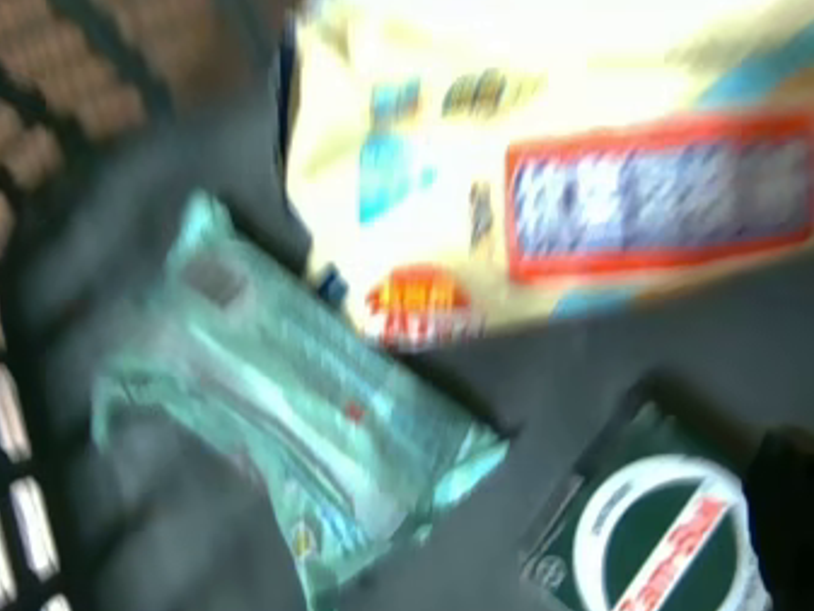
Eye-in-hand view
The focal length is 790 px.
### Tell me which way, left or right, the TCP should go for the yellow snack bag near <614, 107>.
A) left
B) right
B

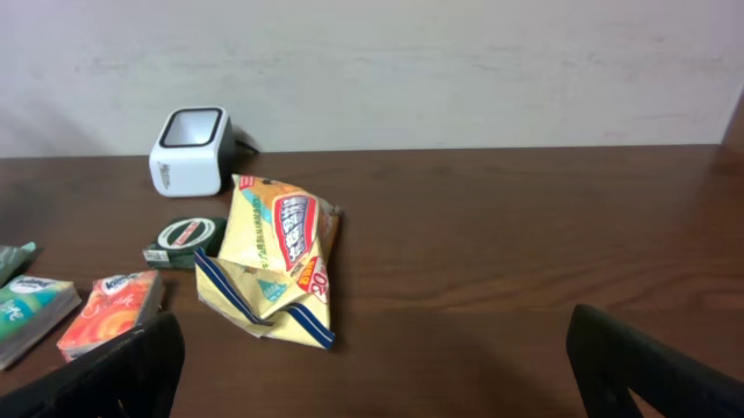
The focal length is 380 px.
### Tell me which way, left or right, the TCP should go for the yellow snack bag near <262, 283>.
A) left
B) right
A

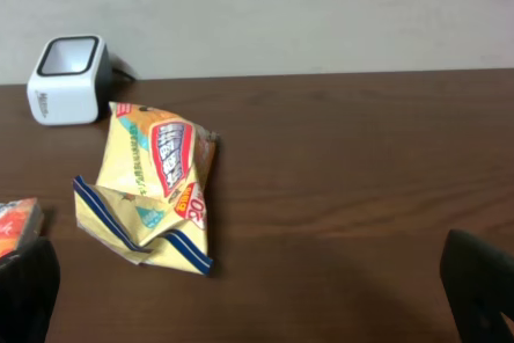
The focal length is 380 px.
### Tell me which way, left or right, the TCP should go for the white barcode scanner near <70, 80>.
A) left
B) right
A

